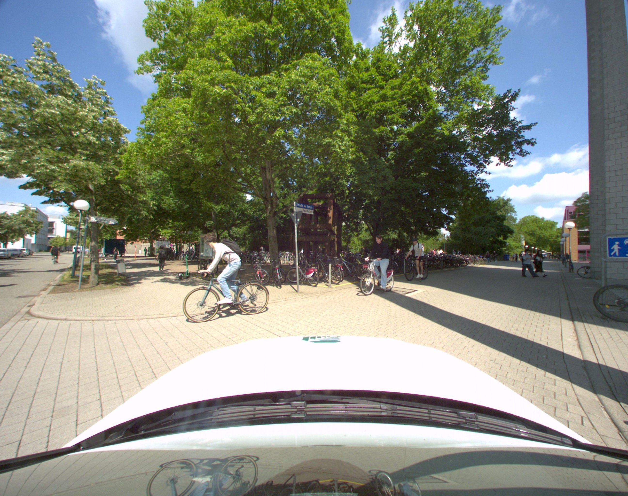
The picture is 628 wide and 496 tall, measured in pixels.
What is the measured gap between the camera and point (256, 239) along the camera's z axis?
1925 inches

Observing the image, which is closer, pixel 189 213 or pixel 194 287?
pixel 194 287

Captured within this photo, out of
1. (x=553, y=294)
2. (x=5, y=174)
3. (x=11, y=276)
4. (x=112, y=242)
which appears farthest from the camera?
(x=112, y=242)

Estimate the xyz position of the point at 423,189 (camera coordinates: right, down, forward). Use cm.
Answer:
(572, -309, 1284)

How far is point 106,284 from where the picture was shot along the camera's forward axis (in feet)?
29.2

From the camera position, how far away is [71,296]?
725 cm

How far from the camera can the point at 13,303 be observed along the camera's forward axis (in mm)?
6451

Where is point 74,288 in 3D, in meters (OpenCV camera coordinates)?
(-8.62, 1.44, 8.29)

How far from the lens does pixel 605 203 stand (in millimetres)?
9004

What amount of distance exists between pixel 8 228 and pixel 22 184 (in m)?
33.5

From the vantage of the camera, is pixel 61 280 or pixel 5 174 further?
pixel 5 174

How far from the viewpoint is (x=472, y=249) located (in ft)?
141

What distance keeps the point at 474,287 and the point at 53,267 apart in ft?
90.9

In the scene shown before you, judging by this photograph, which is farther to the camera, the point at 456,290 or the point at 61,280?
the point at 61,280

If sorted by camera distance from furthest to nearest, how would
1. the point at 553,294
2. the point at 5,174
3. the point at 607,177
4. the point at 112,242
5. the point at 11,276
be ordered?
the point at 112,242
the point at 5,174
the point at 11,276
the point at 607,177
the point at 553,294

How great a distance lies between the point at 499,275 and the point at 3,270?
31296 mm

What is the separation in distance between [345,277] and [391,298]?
13.2 feet

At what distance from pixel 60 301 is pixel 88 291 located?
1.23 m

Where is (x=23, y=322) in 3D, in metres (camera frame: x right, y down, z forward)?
(-6.03, 1.53, 4.81)

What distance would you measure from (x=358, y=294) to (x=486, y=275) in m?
10.9

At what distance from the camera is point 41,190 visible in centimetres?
1563

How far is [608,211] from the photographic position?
894cm

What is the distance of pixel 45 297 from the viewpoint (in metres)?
6.95
